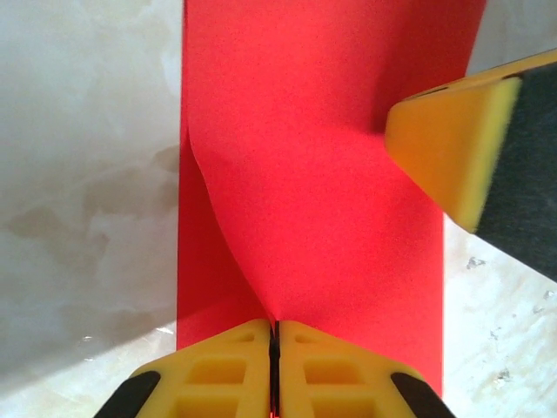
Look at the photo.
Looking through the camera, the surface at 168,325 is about 4.0 inches away.
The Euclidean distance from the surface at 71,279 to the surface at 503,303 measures 7.9 inches.
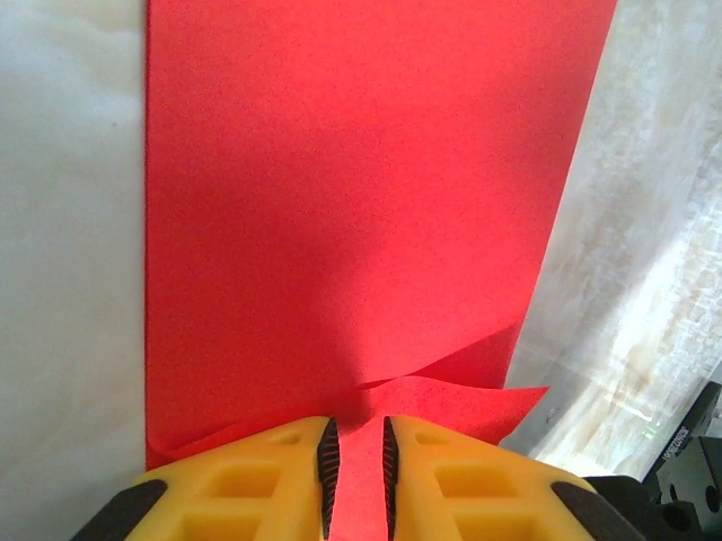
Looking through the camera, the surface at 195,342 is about 2.6 inches away.
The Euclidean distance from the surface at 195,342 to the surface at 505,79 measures 3.1 inches.
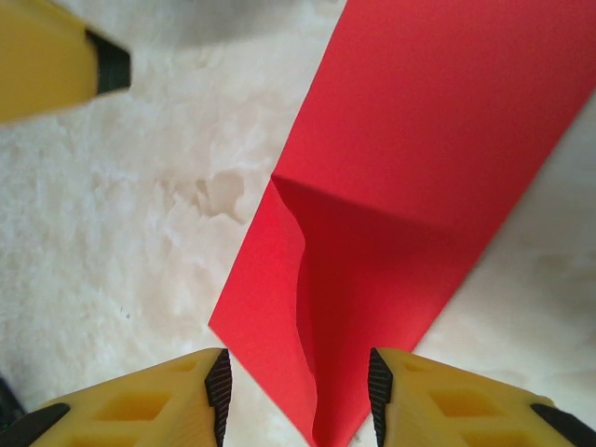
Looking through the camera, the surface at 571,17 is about 4.3 inches away.
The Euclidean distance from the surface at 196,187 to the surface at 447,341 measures 6.1 inches.
